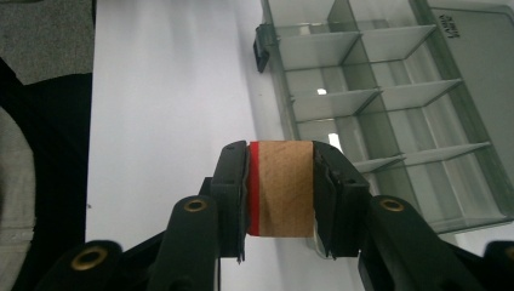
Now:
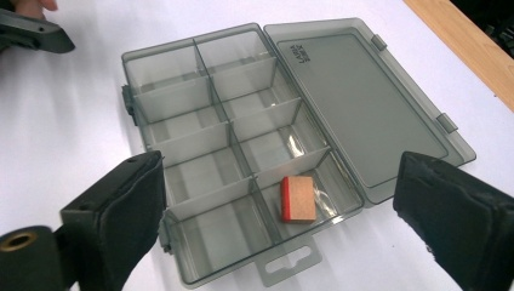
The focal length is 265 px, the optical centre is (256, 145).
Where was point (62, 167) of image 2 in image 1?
[178, 100]
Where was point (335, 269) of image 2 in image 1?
hidden
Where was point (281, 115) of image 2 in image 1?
[424, 95]
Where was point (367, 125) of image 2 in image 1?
[509, 126]
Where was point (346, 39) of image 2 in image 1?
[500, 18]
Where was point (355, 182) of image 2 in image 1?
[512, 189]
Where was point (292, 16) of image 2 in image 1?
out of view
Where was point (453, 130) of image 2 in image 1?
out of view
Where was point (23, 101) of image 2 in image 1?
[141, 20]
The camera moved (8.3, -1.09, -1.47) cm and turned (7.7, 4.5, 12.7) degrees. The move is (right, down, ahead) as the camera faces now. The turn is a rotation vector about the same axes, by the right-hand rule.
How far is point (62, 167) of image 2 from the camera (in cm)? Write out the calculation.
In image 1: (178, 100)
Lens distortion: small
With the camera's turn undone = (178, 100) rotated by (-7.7, -4.5, -12.7) degrees = (152, 156)
Shift in x = 152 − 62 = 90 px
Pixels from centre = 152 − 256 = -104 px
Depth = (focal length × move right − pixels from centre × move ahead) / shift = (265 × 8.3 − (-104) × (-1.47)) / 90 = (2199.5 − 152.88) / 90 = 2046.62 / 90 = 22.7 cm
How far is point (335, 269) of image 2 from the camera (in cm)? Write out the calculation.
In image 1: hidden, so can't triangulate
Depth ≈ 20.1 cm
